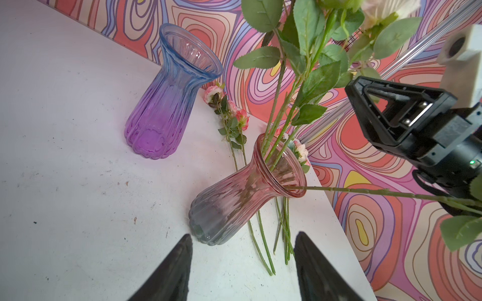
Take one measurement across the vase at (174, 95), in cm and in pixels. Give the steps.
Physical size ≈ 22.7 cm
Edges: (152, 158), (195, 37)
Apparent size = √((195 − 152)² + (158 − 37)²) = 128 px
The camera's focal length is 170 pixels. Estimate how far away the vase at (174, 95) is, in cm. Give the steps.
Distance from the camera = focal length × physical size ÷ apparent size = 170 × 22.7 ÷ 128 = 30.1 cm
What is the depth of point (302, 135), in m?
1.027
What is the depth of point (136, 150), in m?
0.329
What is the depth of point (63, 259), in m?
0.208
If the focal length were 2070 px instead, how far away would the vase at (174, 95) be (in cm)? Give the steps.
Distance from the camera = focal length × physical size ÷ apparent size = 2070 × 22.7 ÷ 128 = 367.1 cm
